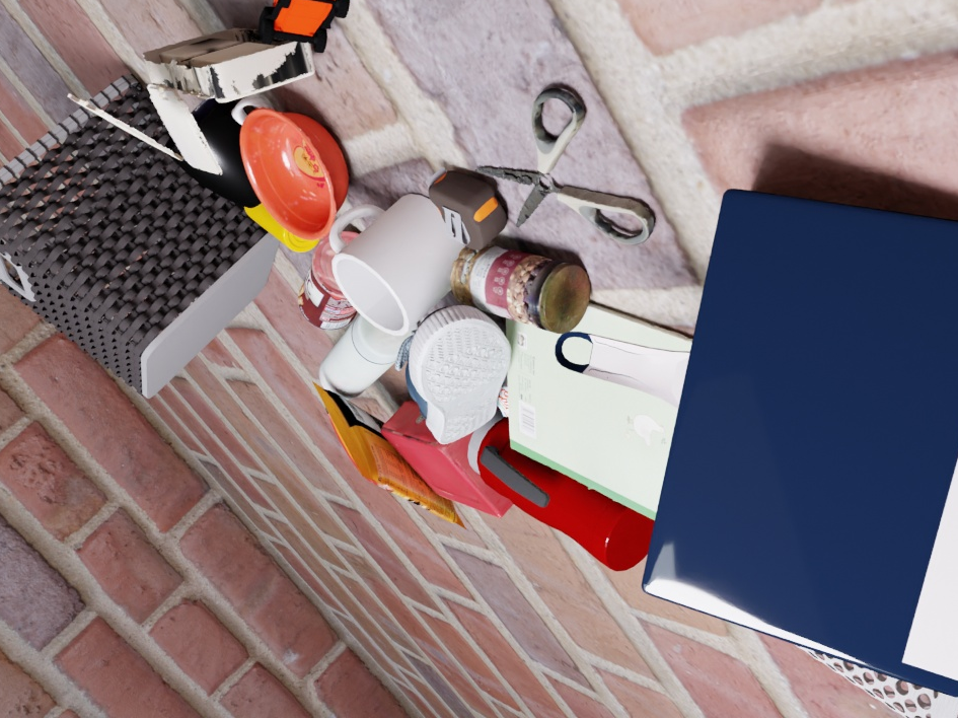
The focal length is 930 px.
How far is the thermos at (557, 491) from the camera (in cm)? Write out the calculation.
Edge pixels: (473, 436), (645, 556)
True size across the line of sight ≈ 20.2 cm
Apparent size = √((645 − 473)² + (556 − 436)²) = 210 px
Depth = focal length × true size / apparent size = 930 × 20.2 / 210 = 89.5 cm
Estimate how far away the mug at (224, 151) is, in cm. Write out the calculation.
Edge pixels: (213, 100), (236, 205)
True size across the line of sight ≈ 10.8 cm
Apparent size = √((236 − 213)² + (205 − 100)²) = 107 px
Depth = focal length × true size / apparent size = 930 × 10.8 / 107 = 93.9 cm
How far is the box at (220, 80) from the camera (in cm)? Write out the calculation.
Edge pixels: (145, 74), (313, 74)
True size across the line of sight ≈ 14.0 cm
Apparent size = 313 − 145 = 168 px
Depth = focal length × true size / apparent size = 930 × 14.0 / 168 = 77.5 cm
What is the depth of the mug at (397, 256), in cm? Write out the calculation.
Edge pixels: (354, 308), (446, 222)
True size across the line of sight ≈ 11.3 cm
Apparent size = √((446 − 354)² + (308 − 222)²) = 126 px
Depth = focal length × true size / apparent size = 930 × 11.3 / 126 = 83.4 cm
